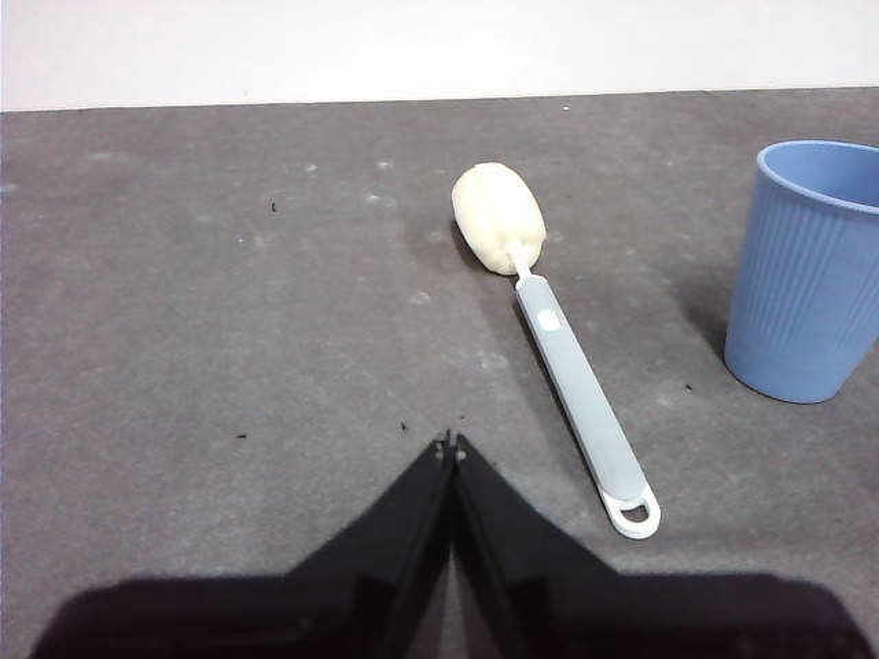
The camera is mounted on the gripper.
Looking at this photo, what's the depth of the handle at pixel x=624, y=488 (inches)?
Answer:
It's 9.7 inches away.
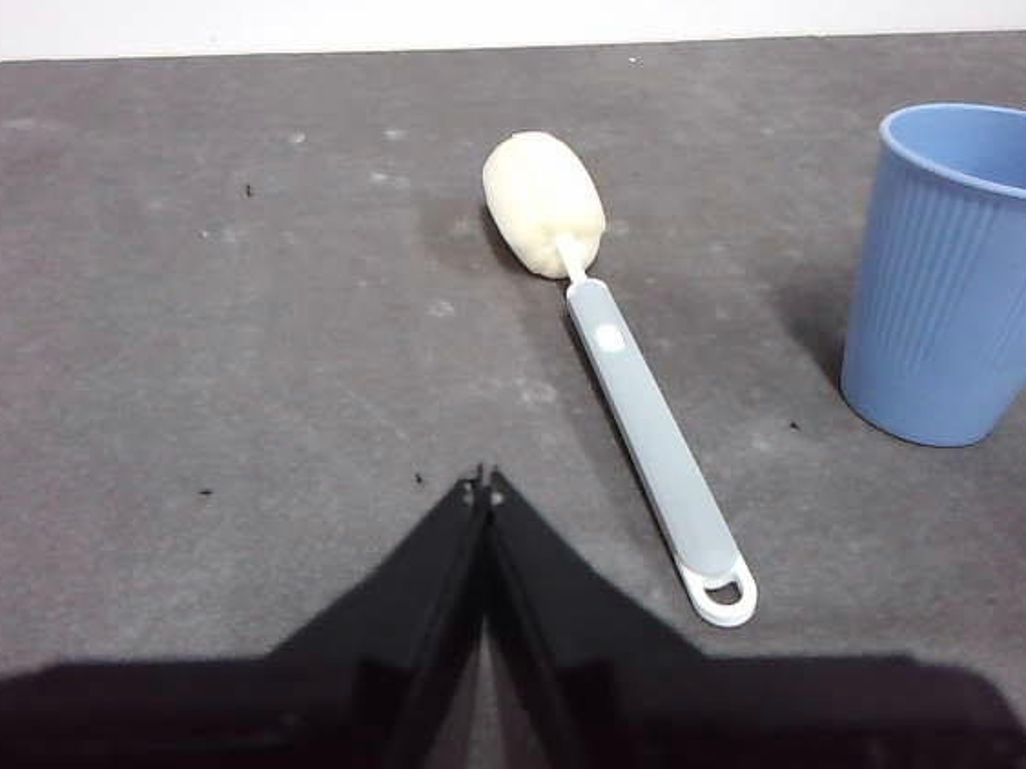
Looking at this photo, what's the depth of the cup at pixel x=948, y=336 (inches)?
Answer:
It's 11.0 inches away.
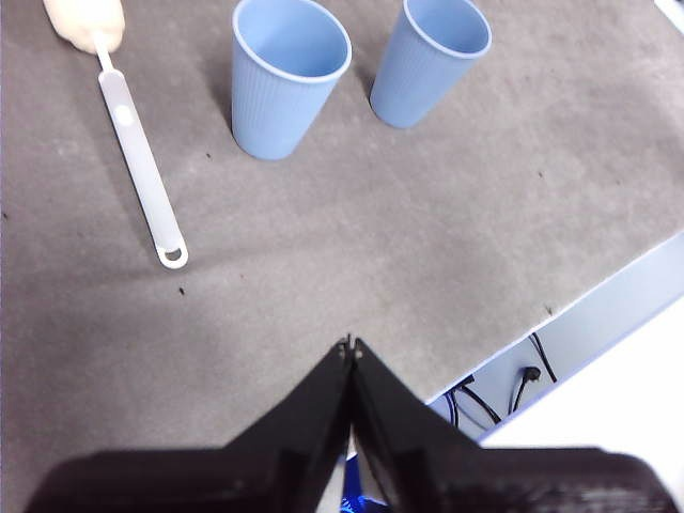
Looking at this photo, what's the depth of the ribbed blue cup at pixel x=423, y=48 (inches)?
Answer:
It's 15.1 inches away.
